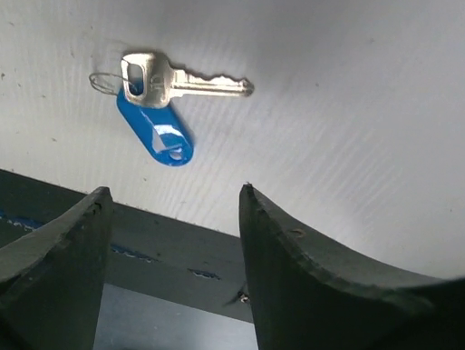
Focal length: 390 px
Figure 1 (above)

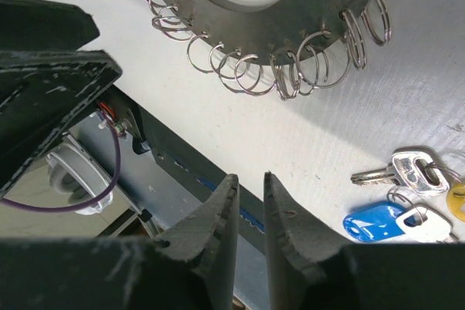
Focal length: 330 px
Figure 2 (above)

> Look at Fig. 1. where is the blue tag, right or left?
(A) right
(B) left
(B) left
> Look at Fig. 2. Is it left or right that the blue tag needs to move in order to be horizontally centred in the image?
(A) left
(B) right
(A) left
